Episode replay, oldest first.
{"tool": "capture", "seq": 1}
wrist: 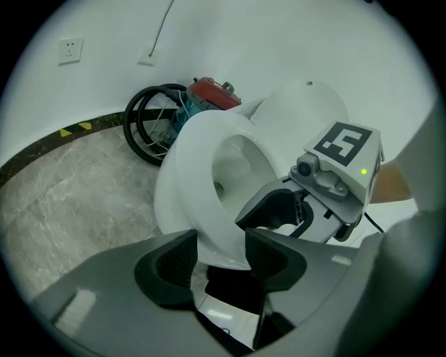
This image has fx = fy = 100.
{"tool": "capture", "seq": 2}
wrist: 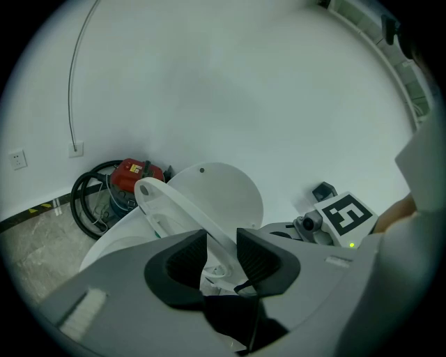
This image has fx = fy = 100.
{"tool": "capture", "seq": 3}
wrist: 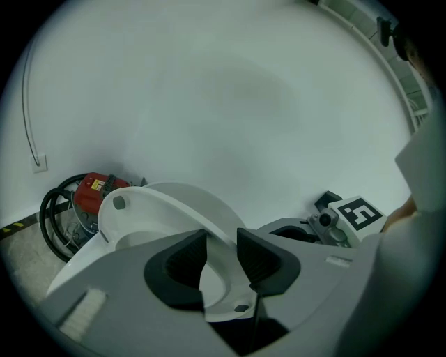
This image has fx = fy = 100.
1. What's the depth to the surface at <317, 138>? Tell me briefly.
Looks like 14.1 in.
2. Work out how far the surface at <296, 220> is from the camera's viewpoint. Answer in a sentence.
The depth is 5.6 in.
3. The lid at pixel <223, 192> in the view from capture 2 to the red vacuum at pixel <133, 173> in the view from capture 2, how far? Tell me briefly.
Approximately 19.1 in.
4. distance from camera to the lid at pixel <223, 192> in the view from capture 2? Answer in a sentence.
The lid at pixel <223, 192> in the view from capture 2 sits about 13.3 in away.
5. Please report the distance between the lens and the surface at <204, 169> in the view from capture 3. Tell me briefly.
Looks like 19.7 in.
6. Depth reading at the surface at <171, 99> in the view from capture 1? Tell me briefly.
About 17.6 in.
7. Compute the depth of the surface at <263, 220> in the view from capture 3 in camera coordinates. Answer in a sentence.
The camera is 19.6 in from the surface at <263, 220> in the view from capture 3.
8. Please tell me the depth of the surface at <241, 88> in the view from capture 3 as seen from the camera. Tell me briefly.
Maybe 15.0 in.
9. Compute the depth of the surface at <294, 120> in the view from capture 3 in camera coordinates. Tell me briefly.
Roughly 14.4 in from the viewpoint.
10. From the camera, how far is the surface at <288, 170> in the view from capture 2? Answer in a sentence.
Its depth is about 21.3 in.
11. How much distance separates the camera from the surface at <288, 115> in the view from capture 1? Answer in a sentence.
It's about 13.1 in away.
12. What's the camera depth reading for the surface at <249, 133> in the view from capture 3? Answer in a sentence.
The camera is 16.7 in from the surface at <249, 133> in the view from capture 3.
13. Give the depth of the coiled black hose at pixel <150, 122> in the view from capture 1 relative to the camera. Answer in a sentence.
That's 22.1 in.
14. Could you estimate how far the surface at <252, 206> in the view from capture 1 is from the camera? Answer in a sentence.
I'd estimate 5.5 in.
